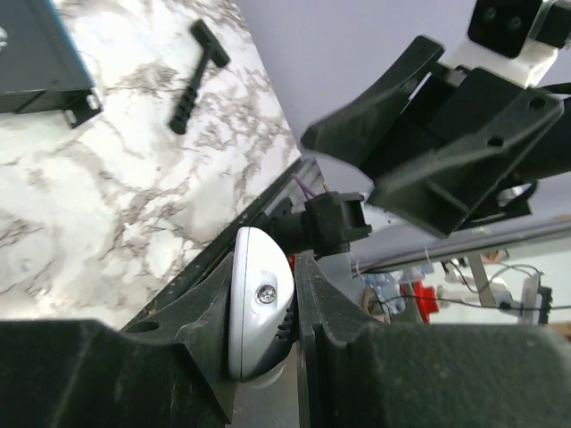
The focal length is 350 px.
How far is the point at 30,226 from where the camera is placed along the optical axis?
0.258 meters

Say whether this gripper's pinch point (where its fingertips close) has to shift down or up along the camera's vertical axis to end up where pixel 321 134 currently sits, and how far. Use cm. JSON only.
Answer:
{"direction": "up", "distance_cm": 6.8}

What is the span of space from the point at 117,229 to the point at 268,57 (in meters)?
0.547

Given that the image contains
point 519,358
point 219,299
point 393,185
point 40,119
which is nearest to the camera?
point 519,358

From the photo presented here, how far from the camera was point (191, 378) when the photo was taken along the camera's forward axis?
6.3cm

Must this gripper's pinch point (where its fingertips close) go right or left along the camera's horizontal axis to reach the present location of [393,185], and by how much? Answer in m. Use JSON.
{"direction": "right", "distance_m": 0.059}

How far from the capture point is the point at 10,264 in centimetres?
24.1

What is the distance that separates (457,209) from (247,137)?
1.398ft

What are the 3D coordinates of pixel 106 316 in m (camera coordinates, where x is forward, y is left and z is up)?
(0.293, 0.153, -0.083)

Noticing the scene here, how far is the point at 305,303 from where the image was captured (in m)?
0.092

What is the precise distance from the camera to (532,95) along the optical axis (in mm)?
193

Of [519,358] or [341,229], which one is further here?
[341,229]

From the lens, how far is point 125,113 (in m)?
0.364

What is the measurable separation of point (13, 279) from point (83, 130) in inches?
5.68

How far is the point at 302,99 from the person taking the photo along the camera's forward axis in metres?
0.747

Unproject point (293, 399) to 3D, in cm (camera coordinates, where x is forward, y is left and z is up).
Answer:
(49.6, -0.9, -26.0)

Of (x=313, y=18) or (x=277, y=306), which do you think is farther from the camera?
(x=313, y=18)

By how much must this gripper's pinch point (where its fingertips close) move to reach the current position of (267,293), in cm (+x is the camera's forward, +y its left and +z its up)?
(-5.1, -0.1, -0.3)

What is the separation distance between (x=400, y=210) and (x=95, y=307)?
0.253 metres

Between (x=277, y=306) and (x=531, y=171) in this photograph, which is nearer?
(x=277, y=306)

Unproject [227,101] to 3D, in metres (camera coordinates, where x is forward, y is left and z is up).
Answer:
(0.552, 0.096, 0.185)

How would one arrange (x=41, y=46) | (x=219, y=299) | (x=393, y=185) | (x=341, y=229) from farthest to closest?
(x=341, y=229)
(x=41, y=46)
(x=393, y=185)
(x=219, y=299)

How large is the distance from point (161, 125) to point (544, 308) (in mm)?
680

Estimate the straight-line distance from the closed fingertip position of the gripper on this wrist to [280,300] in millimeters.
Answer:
51

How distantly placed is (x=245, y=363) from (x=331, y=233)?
394 millimetres

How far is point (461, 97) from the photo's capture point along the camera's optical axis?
22.6cm

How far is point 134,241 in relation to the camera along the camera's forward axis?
336 mm
